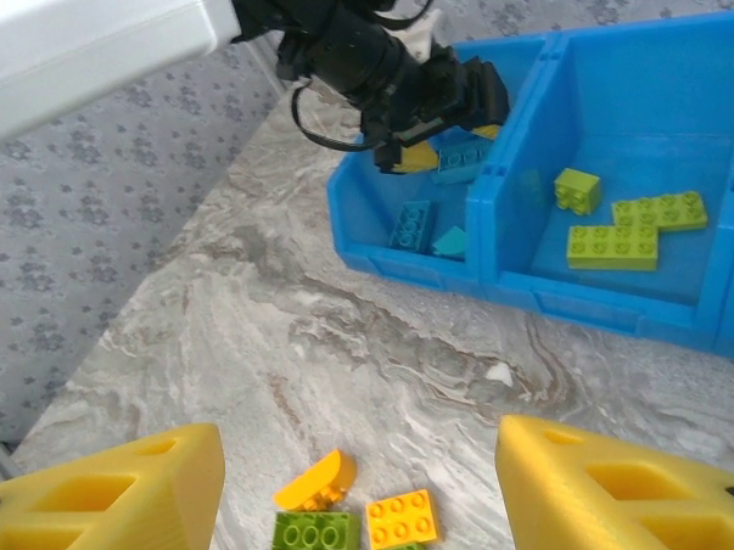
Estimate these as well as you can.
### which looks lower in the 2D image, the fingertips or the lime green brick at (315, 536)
The lime green brick at (315, 536).

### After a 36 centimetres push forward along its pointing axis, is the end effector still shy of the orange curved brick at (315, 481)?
No.

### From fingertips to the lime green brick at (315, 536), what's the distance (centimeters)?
Around 30 centimetres.

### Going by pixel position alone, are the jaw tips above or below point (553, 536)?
Above.

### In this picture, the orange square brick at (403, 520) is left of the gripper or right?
Right.

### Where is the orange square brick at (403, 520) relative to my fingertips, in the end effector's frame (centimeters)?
3 centimetres to the right, 23 centimetres down and 15 centimetres forward.

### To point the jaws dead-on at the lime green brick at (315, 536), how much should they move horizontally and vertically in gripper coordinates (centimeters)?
3 centimetres to the left and 26 centimetres down.

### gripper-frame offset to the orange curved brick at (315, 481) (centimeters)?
3 centimetres to the left, 23 centimetres down and 19 centimetres forward.

